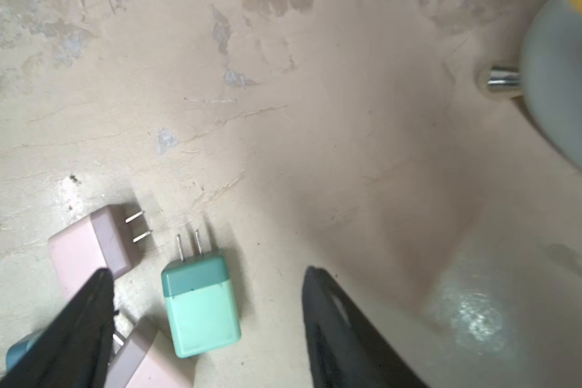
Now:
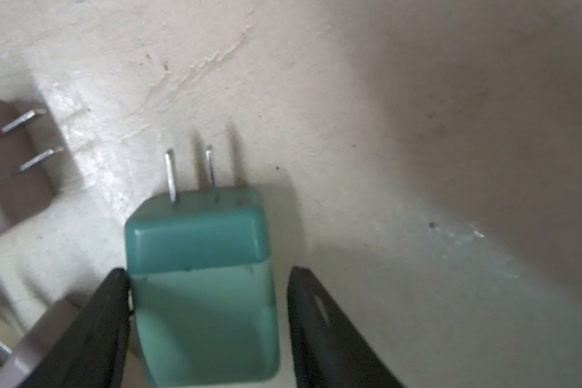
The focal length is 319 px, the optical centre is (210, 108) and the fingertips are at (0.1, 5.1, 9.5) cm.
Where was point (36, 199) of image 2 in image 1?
[136, 258]
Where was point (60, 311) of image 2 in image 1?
[144, 322]
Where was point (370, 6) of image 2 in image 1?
[301, 163]
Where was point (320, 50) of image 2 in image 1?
[278, 183]
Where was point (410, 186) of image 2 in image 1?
[325, 254]
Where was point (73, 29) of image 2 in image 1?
[156, 168]
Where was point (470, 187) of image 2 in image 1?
[353, 256]
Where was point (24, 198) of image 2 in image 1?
[134, 256]
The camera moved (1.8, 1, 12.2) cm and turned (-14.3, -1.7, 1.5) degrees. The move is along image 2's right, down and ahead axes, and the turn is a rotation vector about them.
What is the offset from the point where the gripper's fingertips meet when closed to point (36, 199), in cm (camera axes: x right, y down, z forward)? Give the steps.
In image 1: (136, 258)
Lens distortion: small
Without the rotation = (136, 258) rotated by (14.3, 1.7, -1.5) degrees = (154, 170)
Parallax in x = 154 − 36 = 118 px
Pixels from centre = 154 − 210 = -56 px
Depth = (focal length × move right − pixels from centre × move ahead) / parallax = (319 × 1.8 − (-56) × 12.2) / 118 = (574.2 − (-683.2)) / 118 = 1257.4 / 118 = 10.7 cm
Right of the camera ≈ -5.9 cm
Down from the camera ≈ 2.9 cm
From the fingertips = (right, down, depth) − fingertips = (-5.9, 2.9, 10.7) − (0.1, 5.1, 9.5) = (-6.0, -2.2, 1.2) cm
Between the fingers? no
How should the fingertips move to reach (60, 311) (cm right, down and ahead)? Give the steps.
In image 1: (144, 322)
Lens distortion: small
Without the rotation = (144, 322) rotated by (14.3, 1.7, -1.5) degrees = (165, 222)
Parallax in x = 165 − 60 = 105 px
Pixels from centre = 165 − 210 = -45 px
Depth = (focal length × move right − pixels from centre × move ahead) / parallax = (319 × 1.8 − (-45) × 12.2) / 105 = (574.2 − (-549)) / 105 = 1123.2 / 105 = 10.7 cm
Right of the camera ≈ -5.1 cm
Down from the camera ≈ 6.4 cm
From the fingertips = (right, down, depth) − fingertips = (-5.1, 6.4, 10.7) − (0.1, 5.1, 9.5) = (-5.2, 1.3, 1.2) cm
Between the fingers? no
